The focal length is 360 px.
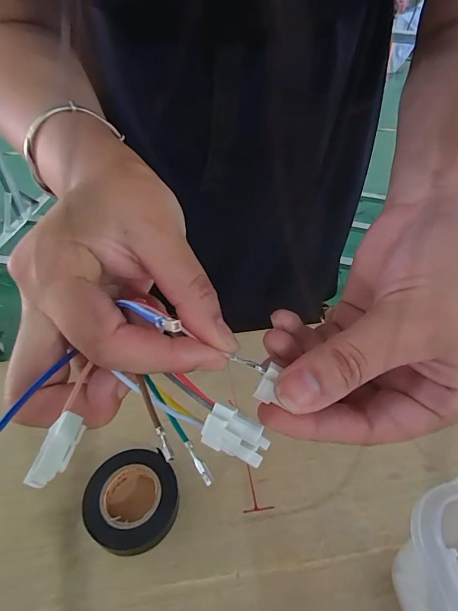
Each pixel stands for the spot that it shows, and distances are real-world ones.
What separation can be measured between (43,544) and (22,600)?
2.6cm

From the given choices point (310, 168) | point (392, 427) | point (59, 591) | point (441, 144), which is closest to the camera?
point (392, 427)

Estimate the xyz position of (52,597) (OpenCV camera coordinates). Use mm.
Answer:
(-99, 164, 203)

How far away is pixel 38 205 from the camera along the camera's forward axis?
177.0 cm

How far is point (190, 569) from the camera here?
21.5 cm

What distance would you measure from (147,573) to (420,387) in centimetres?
18.8

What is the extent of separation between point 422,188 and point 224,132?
0.231 m

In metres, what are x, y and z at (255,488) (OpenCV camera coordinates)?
(0.018, 0.125, 0.248)

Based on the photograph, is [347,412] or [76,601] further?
[76,601]

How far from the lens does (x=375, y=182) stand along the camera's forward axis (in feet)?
1.753

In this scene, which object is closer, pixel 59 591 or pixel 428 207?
pixel 428 207

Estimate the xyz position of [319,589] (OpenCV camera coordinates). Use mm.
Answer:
(52, 165, 211)

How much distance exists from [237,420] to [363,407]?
5.9cm

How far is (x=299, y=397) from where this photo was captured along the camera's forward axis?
13.4 centimetres

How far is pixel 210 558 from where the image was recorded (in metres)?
0.220

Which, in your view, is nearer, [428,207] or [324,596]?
[428,207]

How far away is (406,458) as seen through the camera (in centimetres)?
26.7

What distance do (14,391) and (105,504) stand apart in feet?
0.402

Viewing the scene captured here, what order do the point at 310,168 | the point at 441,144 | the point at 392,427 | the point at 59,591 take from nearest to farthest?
the point at 392,427 < the point at 441,144 < the point at 59,591 < the point at 310,168

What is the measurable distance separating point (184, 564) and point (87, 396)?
0.481 feet

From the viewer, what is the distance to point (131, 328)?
0.448ft

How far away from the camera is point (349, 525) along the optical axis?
0.234m

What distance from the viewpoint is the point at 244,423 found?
126 mm
